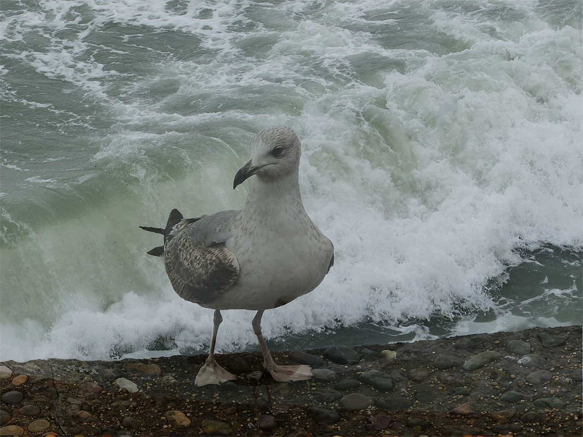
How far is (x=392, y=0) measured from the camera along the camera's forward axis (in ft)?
47.7

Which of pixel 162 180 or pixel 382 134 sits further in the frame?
pixel 382 134

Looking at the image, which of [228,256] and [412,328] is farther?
[412,328]

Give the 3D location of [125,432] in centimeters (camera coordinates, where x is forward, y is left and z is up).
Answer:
(367, 107, -138)

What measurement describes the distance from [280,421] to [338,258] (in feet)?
9.38

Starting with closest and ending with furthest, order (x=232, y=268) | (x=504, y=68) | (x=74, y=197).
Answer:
(x=232, y=268) < (x=74, y=197) < (x=504, y=68)

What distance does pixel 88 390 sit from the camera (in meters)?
4.18

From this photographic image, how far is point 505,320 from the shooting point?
5.77 m

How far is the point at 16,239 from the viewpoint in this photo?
234 inches

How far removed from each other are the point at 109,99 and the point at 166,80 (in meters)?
1.19

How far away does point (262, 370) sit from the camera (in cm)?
462

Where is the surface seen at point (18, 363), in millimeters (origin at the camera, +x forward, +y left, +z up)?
(4508, 2154, -1144)

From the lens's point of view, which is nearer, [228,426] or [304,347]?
[228,426]

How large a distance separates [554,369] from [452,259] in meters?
2.23

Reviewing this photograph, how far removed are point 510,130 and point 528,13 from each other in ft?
18.7

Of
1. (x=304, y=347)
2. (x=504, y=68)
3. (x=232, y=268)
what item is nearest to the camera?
(x=232, y=268)

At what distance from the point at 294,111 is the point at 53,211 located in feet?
13.2

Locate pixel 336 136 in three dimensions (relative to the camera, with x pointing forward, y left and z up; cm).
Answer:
(825, -65, 119)

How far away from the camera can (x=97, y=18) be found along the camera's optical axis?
12289 mm

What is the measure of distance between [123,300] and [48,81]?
17.8 ft

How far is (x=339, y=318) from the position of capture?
587 centimetres

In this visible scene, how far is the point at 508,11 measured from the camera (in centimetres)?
1344

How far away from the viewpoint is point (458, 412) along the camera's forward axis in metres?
4.04
